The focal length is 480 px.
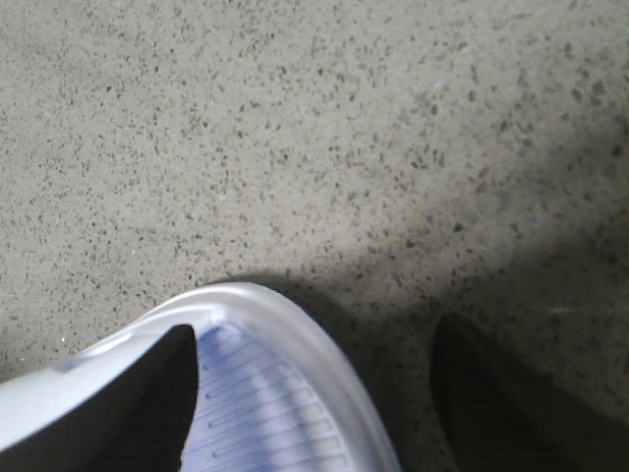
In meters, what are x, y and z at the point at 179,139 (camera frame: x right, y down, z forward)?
(-0.055, -0.034, 0.192)

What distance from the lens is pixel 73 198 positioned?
0.736ft

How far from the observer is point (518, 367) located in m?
0.089

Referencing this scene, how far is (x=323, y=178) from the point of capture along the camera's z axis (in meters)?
0.155

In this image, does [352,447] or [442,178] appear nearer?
[352,447]

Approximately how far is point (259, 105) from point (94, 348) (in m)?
0.110

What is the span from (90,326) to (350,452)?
14.1 centimetres

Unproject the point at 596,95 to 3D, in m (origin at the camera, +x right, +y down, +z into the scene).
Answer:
(0.067, -0.031, 0.117)

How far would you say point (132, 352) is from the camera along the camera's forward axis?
0.474 ft

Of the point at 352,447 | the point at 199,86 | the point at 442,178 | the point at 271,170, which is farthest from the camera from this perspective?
the point at 199,86

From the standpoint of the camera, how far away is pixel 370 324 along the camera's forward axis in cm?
14.1

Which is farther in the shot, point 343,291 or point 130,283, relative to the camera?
point 130,283

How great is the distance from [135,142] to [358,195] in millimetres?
110

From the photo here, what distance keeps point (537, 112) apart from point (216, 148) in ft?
0.361

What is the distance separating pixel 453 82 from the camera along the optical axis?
0.136 meters

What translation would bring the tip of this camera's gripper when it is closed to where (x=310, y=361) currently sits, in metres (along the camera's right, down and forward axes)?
(-0.003, 0.003, 0.005)

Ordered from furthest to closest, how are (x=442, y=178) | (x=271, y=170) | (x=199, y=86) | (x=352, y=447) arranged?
(x=199, y=86)
(x=271, y=170)
(x=442, y=178)
(x=352, y=447)

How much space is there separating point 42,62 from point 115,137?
79 mm

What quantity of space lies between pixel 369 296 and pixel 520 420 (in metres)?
0.071

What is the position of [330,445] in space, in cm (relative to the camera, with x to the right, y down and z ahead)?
(0.3, 5.5, 12.2)

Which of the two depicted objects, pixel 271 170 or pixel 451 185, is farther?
pixel 271 170

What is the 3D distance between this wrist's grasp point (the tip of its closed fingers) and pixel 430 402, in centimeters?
3.5

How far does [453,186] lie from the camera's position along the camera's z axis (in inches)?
5.21

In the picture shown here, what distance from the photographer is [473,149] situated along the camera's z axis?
0.131 metres

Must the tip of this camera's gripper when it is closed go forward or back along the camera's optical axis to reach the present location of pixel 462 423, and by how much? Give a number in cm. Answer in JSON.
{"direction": "back", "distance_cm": 1.8}

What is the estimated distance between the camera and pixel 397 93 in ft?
0.473

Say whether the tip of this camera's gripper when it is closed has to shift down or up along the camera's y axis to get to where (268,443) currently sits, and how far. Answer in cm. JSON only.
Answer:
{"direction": "down", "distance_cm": 2.9}
